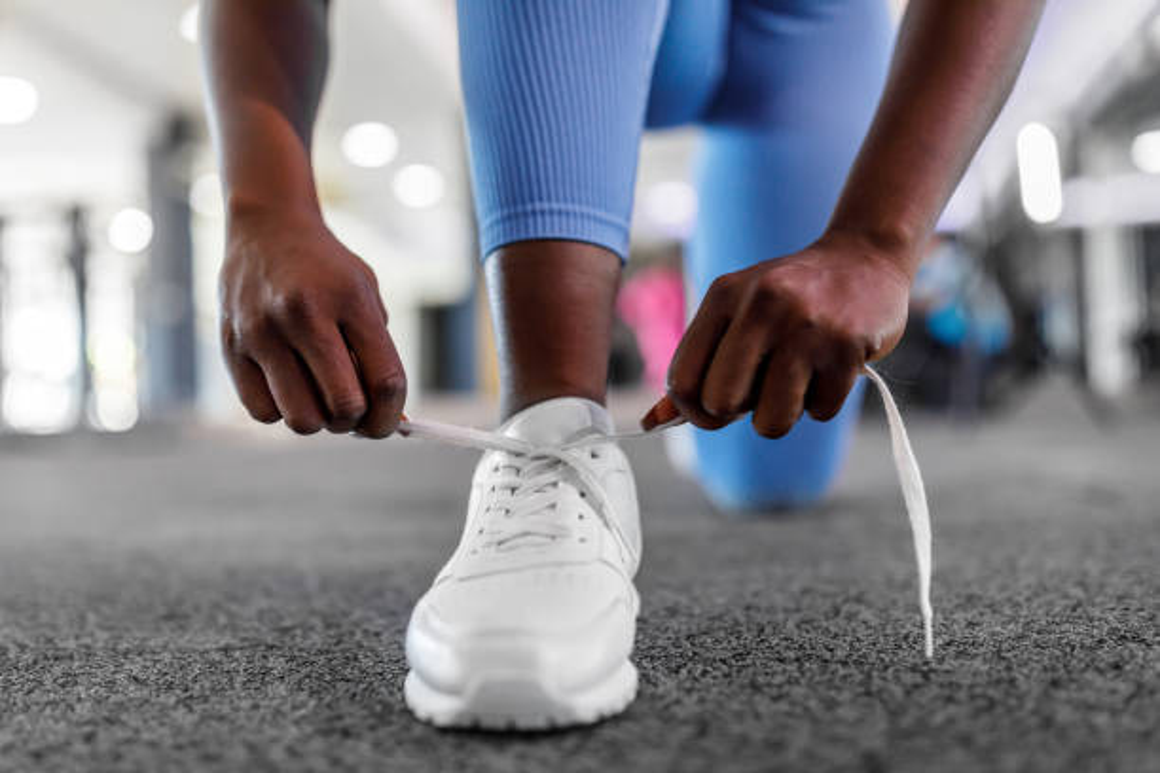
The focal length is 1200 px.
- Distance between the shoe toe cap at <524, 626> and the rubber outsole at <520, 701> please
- 3.3 centimetres
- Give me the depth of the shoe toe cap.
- 51.3 centimetres
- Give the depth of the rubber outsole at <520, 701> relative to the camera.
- 49.4 centimetres
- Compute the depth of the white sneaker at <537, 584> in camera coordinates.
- 54.5 centimetres
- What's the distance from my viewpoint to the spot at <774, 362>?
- 51.2 centimetres
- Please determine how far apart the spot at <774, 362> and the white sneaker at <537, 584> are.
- 14.7 centimetres
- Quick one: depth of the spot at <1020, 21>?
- 57.8 centimetres
